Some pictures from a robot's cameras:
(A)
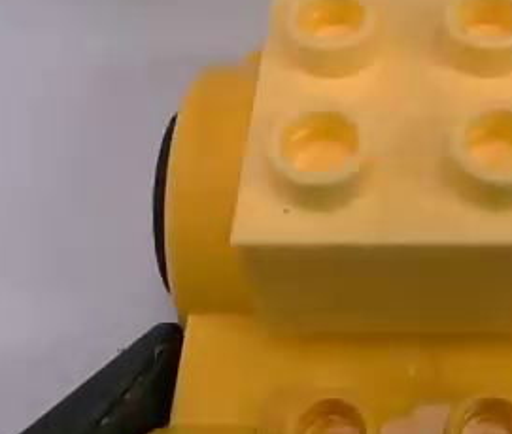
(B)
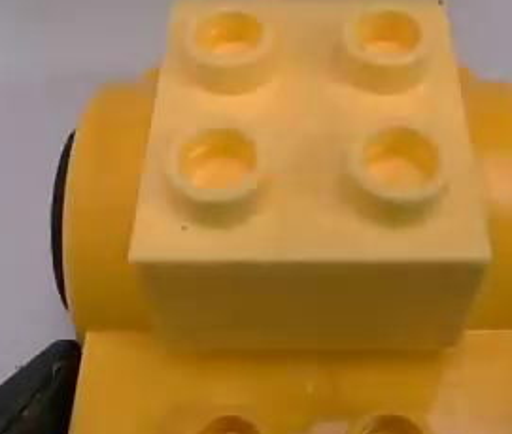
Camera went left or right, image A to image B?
Right.

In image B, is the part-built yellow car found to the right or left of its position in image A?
Left.

